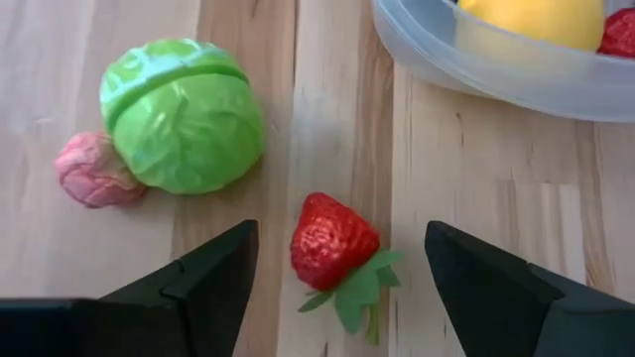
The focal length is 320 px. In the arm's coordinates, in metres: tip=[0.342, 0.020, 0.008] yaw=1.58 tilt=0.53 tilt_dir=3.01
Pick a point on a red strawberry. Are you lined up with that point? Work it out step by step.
Red strawberry: pixel (332, 243)
Going straight down, the gripper lands at: (349, 237)
Offset right in the image ≈ -0.007 m
Offset up in the image ≈ -0.002 m
Image right, in the arm's axes = (cos(yaw), sin(yaw)) = (cos(1.58), sin(1.58)) = (-0.009, 1.000)
Image up, in the arm's axes = (-sin(yaw), cos(yaw)) = (-1.000, -0.009)
Move = offset right × image right + offset up × image up = -0.007 × (-0.009, 1.000) + (-0.002) × (-1.000, -0.009) = (0.002, -0.007) m
Target = tip + move = (0.342, 0.020) + (0.002, -0.007) = (0.344, 0.013) m
Length of the move = √(0.002² + (-0.007)²) = 0.007 m
Lined up (within 0.02 m)? 0.007 < 0.02, so yes
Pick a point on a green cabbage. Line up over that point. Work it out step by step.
Green cabbage: pixel (184, 129)
Going straight down, the gripper lands at: (349, 237)
Offset right in the image ≈ -0.050 m
Offset up in the image ≈ 0.029 m
Image right, in the arm's axes = (cos(yaw), sin(yaw)) = (cos(1.58), sin(1.58)) = (-0.009, 1.000)
Image up, in the arm's axes = (-sin(yaw), cos(yaw)) = (-1.000, -0.009)
Move = offset right × image right + offset up × image up = -0.050 × (-0.009, 1.000) + 0.029 × (-1.000, -0.009) = (-0.029, -0.050) m
Target = tip + move = (0.342, 0.020) + (-0.029, -0.050) = (0.313, -0.030) m
Length of the move = √((-0.029)² + (-0.050)²) = 0.058 m
Lined up before moving (within 0.02 m)? 0.058 ≥ 0.02, so no
